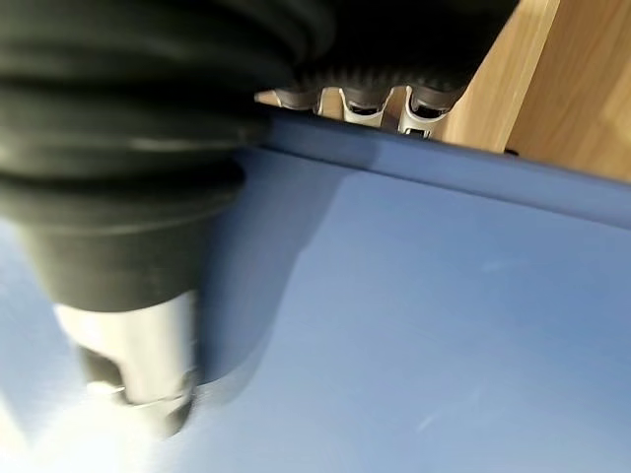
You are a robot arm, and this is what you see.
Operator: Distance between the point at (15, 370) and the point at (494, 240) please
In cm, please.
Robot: about 21.5 cm
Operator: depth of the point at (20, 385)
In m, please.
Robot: about 0.158 m
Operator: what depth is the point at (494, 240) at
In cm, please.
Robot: about 7.5 cm
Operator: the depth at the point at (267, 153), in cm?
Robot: about 7.2 cm
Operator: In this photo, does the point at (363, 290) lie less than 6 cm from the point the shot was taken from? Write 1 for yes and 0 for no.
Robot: 0
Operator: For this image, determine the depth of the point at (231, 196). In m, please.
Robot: about 0.079 m
